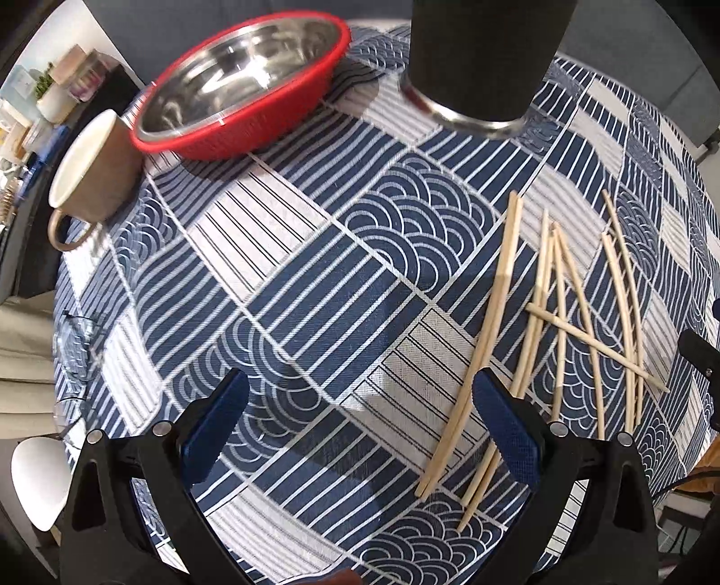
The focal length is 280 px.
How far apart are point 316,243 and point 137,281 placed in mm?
146

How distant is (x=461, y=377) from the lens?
0.138 meters

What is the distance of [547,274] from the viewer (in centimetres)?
14.3

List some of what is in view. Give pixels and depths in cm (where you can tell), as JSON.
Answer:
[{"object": "bench", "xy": [315, 279], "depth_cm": 15.4}, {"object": "chopsticks", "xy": [558, 324], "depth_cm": 13.5}, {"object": "red bowl", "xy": [243, 86], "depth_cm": 17.8}, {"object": "beige mug", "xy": [90, 176]}]

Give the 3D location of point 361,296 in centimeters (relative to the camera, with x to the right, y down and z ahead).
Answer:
(0.1, 0.2, 15.1)

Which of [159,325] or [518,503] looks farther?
[159,325]

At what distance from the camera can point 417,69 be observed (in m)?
0.155

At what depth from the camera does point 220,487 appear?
12.8 centimetres

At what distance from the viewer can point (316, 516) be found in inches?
4.85

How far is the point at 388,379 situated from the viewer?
0.140m

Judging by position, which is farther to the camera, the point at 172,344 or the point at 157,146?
the point at 172,344

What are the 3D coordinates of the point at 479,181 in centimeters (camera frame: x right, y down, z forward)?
(8.0, -7.4, 16.1)

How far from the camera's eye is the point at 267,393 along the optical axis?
0.466ft

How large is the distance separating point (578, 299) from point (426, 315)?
108mm

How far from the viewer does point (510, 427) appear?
0.242 feet

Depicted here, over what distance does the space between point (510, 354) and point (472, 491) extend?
0.276 ft

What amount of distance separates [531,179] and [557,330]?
0.107 m
